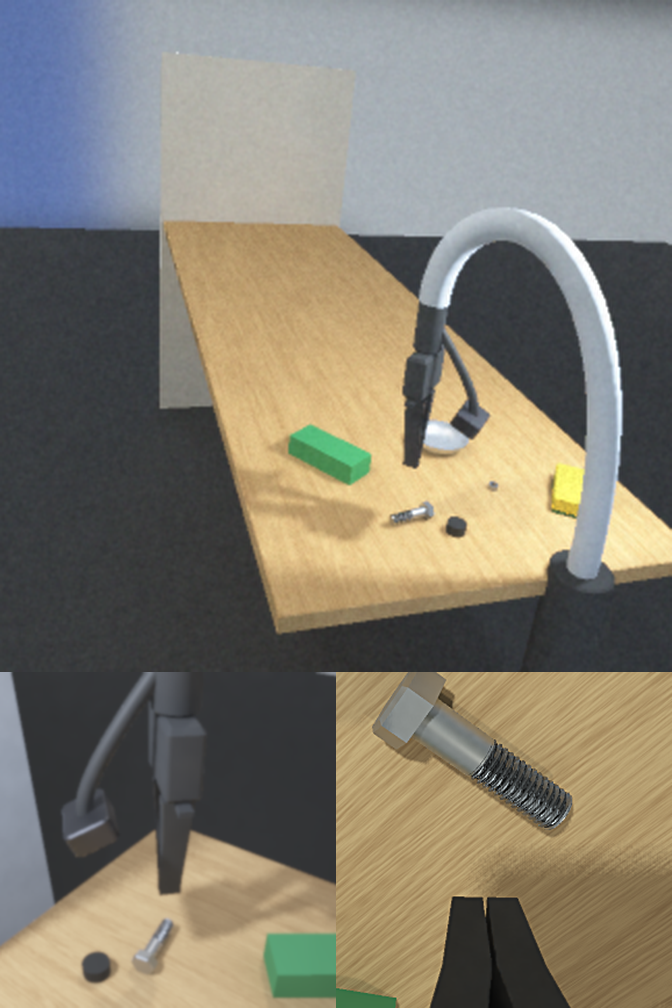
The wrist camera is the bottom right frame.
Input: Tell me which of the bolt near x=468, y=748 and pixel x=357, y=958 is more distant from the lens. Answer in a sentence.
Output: As for the bolt near x=468, y=748 and pixel x=357, y=958, the farther away is pixel x=357, y=958.
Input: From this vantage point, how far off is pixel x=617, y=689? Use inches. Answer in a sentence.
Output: Relative to the camera, pixel x=617, y=689 sits at a depth of 7.1 in.
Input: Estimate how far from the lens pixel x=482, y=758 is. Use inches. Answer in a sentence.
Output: From the viewpoint of this photo, pixel x=482, y=758 is 6.5 in away.
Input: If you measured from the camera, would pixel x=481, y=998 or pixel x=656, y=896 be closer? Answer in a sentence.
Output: Between pixel x=481, y=998 and pixel x=656, y=896, the lens is nearest to pixel x=481, y=998.
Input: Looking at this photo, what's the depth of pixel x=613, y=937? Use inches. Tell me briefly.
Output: Along the camera's viewing axis, pixel x=613, y=937 is 9.1 in out.
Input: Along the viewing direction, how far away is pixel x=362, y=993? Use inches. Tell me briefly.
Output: The depth at pixel x=362, y=993 is 9.0 in.
